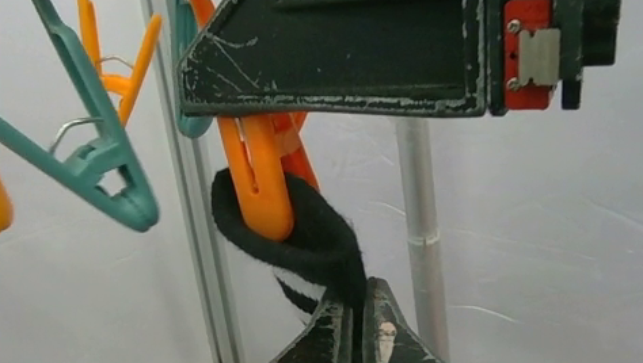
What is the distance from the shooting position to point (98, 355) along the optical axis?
2.079 feet

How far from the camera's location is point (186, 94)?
152 millimetres

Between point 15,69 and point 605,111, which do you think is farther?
point 15,69

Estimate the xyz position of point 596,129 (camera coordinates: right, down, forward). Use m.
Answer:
(0.183, -0.035, 0.378)

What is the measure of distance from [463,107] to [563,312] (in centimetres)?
37.6

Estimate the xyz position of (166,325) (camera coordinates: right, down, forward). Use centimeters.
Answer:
(-18.1, 17.0, 69.4)

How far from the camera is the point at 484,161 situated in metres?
0.441

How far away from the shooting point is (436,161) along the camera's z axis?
471mm

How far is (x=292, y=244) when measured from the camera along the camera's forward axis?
0.494 feet

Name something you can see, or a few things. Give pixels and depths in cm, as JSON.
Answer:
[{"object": "black sock", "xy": [307, 239], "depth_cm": 14.8}]

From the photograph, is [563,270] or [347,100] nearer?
[347,100]

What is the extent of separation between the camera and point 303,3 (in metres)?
0.130

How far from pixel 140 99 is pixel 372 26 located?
565 millimetres

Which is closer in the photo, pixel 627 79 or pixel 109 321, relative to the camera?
pixel 627 79

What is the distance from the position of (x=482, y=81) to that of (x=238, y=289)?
0.637 m

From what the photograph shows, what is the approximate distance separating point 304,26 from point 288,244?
0.053 m

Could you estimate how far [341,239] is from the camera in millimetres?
136

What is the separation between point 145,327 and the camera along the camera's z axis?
67.4cm
